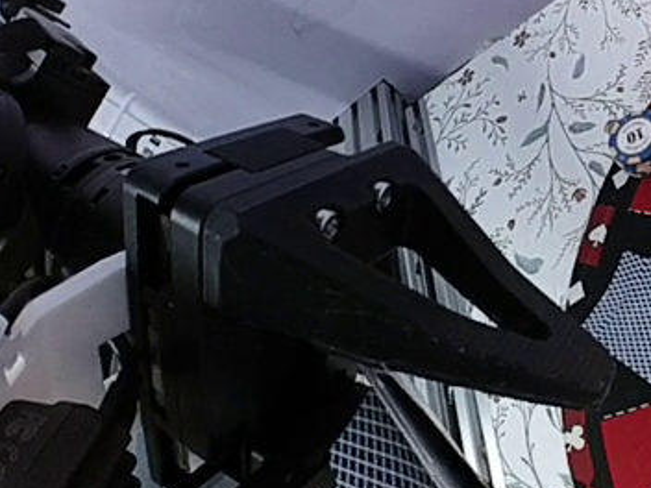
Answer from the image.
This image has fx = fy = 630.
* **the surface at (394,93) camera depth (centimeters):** 66.0
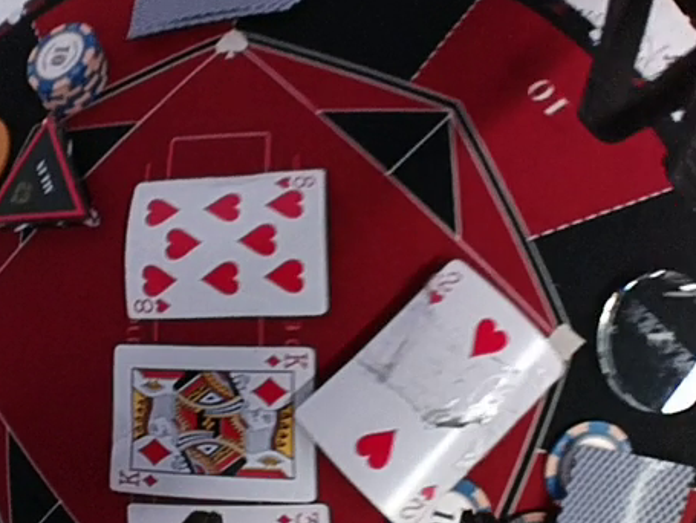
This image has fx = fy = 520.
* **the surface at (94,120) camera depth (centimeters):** 22.9
